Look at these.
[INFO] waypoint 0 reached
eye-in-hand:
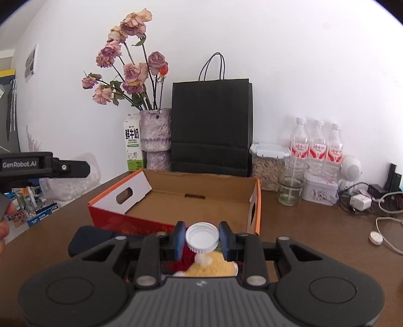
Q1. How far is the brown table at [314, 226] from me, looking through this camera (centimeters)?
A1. 36.6 centimetres

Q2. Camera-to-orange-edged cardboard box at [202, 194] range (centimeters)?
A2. 50.5 centimetres

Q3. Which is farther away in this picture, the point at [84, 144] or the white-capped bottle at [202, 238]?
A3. the point at [84, 144]

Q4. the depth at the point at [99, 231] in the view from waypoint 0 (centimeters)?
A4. 26.9 centimetres

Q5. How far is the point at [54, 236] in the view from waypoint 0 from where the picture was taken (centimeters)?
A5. 32.5 centimetres

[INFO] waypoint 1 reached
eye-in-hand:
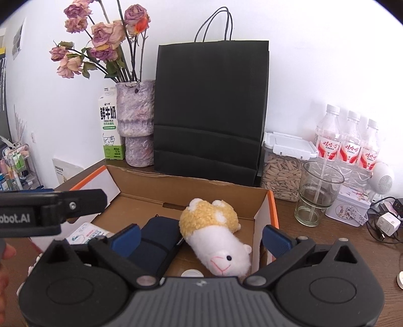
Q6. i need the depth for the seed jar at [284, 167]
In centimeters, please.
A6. 35.6 centimetres

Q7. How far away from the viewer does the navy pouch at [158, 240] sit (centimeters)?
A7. 24.2 centimetres

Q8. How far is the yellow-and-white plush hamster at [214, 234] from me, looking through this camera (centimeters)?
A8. 22.1 centimetres

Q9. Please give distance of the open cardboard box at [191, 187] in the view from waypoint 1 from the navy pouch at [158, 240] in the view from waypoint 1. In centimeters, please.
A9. 12.2 centimetres

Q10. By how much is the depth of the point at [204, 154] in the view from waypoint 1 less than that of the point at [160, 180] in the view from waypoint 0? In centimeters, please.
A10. 10.5 centimetres

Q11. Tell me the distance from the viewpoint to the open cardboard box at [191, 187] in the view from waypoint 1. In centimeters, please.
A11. 33.2 centimetres

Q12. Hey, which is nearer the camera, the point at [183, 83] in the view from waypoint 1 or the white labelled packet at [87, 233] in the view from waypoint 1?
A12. the white labelled packet at [87, 233] in the view from waypoint 1

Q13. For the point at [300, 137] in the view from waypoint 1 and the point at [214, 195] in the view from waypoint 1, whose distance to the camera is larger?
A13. the point at [300, 137] in the view from waypoint 1

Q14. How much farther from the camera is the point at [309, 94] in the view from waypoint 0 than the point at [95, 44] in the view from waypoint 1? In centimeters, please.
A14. 21.5 centimetres

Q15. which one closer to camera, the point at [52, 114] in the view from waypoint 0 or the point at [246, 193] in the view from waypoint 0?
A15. the point at [246, 193] in the view from waypoint 0

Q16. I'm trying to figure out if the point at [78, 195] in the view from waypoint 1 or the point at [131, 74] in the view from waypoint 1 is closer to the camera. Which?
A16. the point at [78, 195] in the view from waypoint 1

